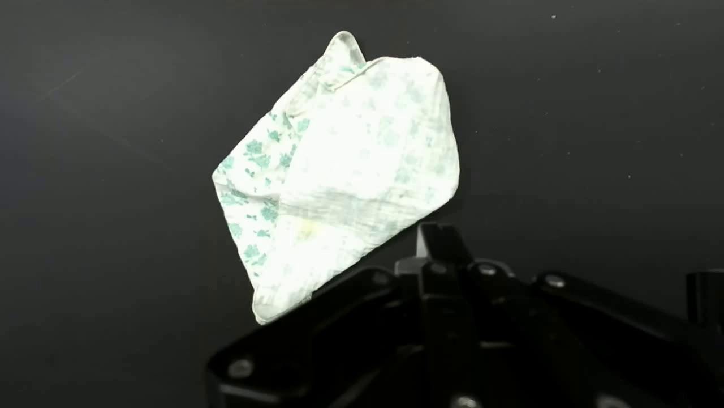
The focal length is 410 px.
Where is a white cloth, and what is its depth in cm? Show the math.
Position in the image: (340, 169)
Endpoints: (229, 230), (443, 82)
Span in the image = sqrt((443 - 229)**2 + (230 - 82)**2) = 260 px
Physical span ~ 22.8 cm
Depth = focal length * physical span / span in the image = 410 * 22.8 / 260 = 36.0 cm
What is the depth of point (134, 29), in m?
0.371
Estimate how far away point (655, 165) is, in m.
0.362
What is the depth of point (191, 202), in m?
0.390
